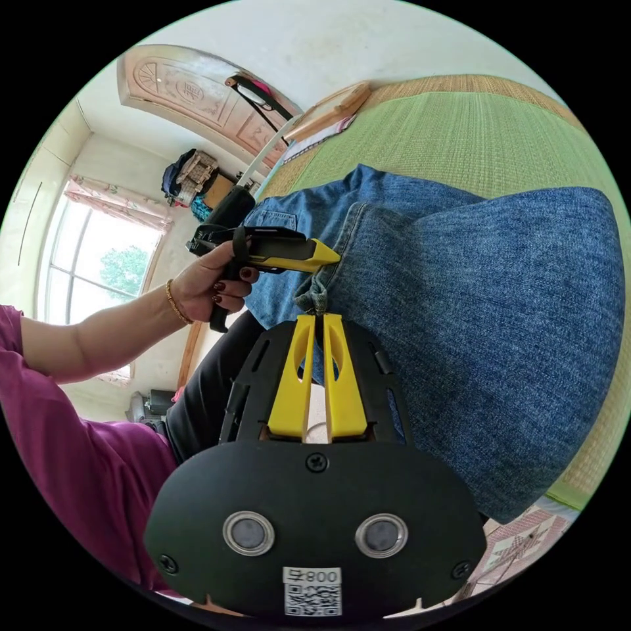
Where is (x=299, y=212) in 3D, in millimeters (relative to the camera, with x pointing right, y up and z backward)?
(-43, 242, -372)

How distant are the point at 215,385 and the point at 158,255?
3.10 m

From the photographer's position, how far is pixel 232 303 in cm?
19.1

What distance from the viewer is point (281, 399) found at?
0.07 m

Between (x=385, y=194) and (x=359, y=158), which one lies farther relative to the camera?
(x=359, y=158)

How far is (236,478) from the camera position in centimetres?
3.8

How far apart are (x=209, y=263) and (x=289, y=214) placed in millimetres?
303

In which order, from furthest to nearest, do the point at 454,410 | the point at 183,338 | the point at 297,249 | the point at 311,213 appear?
the point at 183,338 → the point at 311,213 → the point at 297,249 → the point at 454,410

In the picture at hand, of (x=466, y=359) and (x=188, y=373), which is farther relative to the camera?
(x=188, y=373)

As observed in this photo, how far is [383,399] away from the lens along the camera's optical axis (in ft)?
0.22

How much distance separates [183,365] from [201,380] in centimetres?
366.7

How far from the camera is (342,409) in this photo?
6.6 cm

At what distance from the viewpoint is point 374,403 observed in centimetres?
6.7

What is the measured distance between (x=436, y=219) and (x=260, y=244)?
20.7 cm

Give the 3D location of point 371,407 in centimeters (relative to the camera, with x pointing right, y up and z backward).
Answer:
(2.1, -3.4, -6.6)

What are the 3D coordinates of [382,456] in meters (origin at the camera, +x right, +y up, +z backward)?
(0.019, -0.041, -0.045)

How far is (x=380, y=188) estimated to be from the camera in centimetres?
25.9

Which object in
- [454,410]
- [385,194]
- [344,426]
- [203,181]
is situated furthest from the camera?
[203,181]

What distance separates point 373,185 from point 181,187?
229.4cm

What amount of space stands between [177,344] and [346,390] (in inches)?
151.49

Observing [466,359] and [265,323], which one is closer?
[466,359]

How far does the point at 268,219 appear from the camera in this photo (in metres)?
0.43

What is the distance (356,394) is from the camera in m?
0.07
